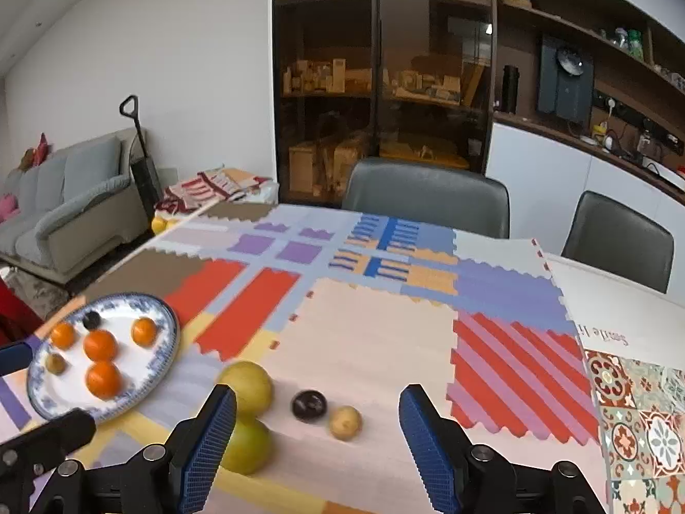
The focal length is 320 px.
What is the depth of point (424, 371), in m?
0.31
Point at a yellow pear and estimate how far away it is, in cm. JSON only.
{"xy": [248, 388], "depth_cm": 24.3}
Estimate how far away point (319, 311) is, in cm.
38.3
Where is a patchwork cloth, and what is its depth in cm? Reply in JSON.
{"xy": [379, 330], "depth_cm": 35.5}
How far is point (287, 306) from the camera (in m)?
0.39
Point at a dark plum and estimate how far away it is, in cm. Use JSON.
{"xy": [309, 406], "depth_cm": 25.0}
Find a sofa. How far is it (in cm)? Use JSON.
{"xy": [65, 207], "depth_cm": 131.0}
